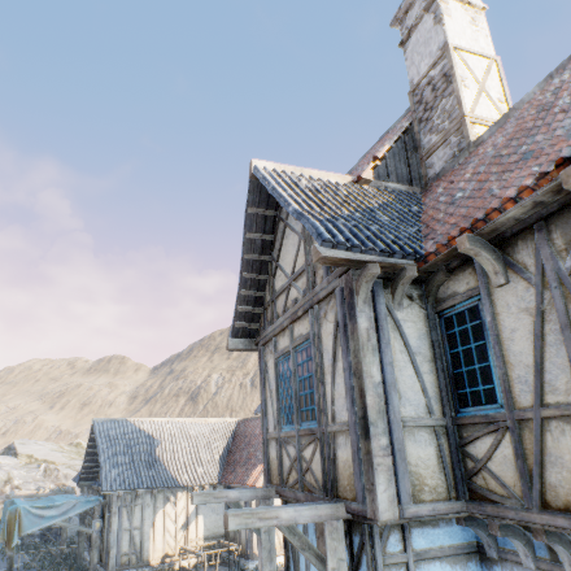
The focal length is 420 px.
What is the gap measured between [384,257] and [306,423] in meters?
2.85

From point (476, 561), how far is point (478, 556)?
2.6 inches

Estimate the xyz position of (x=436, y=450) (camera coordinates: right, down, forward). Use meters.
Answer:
(1.81, 2.00, 4.96)

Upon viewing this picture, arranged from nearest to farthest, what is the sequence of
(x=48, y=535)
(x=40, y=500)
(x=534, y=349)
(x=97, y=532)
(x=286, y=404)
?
(x=534, y=349) < (x=286, y=404) < (x=97, y=532) < (x=40, y=500) < (x=48, y=535)

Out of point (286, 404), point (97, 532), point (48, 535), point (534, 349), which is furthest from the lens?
point (48, 535)

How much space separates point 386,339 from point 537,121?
11.1ft

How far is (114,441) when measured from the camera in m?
17.6

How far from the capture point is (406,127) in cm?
990

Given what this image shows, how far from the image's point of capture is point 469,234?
4719mm

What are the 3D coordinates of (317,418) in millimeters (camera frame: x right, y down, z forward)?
(454, 1957, 5954)

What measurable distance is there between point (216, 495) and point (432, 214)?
5.91 metres

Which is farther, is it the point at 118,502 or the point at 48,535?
the point at 48,535

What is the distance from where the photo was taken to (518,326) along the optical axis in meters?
4.50

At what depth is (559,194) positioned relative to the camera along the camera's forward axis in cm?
408

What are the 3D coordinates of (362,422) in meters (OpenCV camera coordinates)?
(0.92, 1.66, 4.92)

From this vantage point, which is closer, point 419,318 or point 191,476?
point 419,318

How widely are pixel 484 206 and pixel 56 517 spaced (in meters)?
17.9

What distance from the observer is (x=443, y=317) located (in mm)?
5536

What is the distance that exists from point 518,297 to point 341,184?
4597mm

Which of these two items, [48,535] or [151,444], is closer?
[151,444]

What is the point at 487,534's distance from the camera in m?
5.04

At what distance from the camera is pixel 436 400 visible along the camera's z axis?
17.1ft

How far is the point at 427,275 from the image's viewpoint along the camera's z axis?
19.1ft
